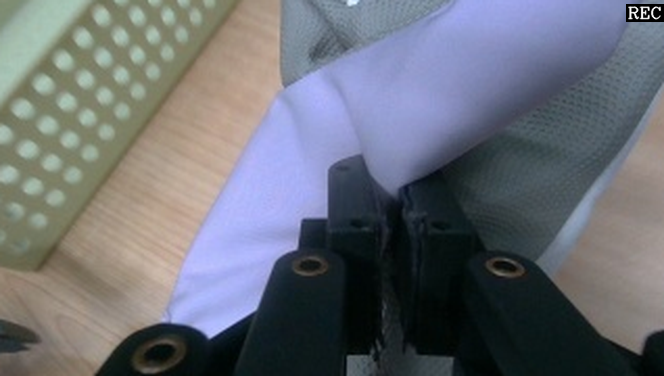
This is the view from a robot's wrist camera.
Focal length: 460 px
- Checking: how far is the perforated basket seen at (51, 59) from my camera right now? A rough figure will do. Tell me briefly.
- Roughly 21cm from the viewpoint.
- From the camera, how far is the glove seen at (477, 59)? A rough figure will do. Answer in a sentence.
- The camera is 7cm from the glove seen at (477, 59).
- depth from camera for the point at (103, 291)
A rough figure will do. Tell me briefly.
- Estimated at 24cm.
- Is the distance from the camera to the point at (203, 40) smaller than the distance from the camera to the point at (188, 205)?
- Nope
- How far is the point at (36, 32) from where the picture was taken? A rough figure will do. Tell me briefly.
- Roughly 35cm.
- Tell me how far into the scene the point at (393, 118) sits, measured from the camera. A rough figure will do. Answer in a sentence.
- I'd say 9cm.
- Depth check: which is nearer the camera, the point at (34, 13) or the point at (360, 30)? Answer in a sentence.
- The closer one is the point at (360, 30).
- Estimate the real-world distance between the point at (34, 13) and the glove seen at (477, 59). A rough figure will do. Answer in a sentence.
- I get 41cm.
